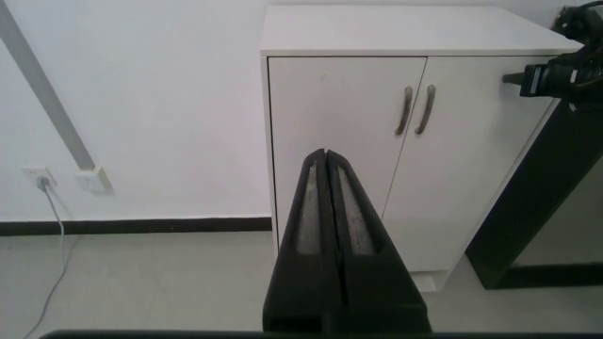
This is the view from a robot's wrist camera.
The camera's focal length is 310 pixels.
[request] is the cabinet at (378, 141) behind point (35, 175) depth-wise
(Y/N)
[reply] N
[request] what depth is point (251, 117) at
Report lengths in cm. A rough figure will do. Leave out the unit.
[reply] 74
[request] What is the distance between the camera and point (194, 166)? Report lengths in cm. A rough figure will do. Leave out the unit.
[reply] 83
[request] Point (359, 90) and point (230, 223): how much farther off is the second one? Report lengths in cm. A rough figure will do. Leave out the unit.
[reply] 54
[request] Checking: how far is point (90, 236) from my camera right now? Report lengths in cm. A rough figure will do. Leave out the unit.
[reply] 98
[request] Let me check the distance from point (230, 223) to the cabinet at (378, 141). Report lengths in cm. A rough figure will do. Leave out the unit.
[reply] 63
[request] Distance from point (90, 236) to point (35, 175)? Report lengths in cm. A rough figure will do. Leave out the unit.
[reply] 25
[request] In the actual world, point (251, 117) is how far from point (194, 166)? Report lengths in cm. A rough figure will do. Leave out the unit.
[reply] 22
